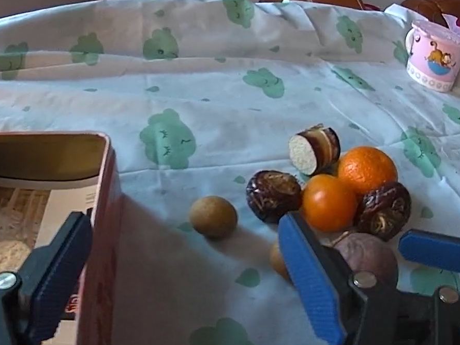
> Does the small brown fruit at column 214, row 219 fit in 3 in of space side to side?
yes
> Which lies at a shorter distance from the camera: the white cloth at column 225, row 74 or the small brown fruit at column 214, row 219?
the small brown fruit
> Report the depth value at the pink cartoon cup.
13.0 in
> The pink cartoon cup at column 435, row 50 to the small brown fruit at column 214, row 219, how far?
16.2 in
